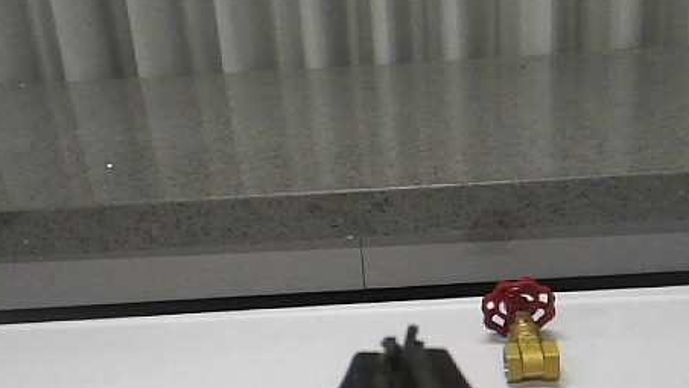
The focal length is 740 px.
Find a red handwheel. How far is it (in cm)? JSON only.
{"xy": [514, 295], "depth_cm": 51.9}
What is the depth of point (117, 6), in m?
1.126
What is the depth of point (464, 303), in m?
0.595
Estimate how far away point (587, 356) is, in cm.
50.9
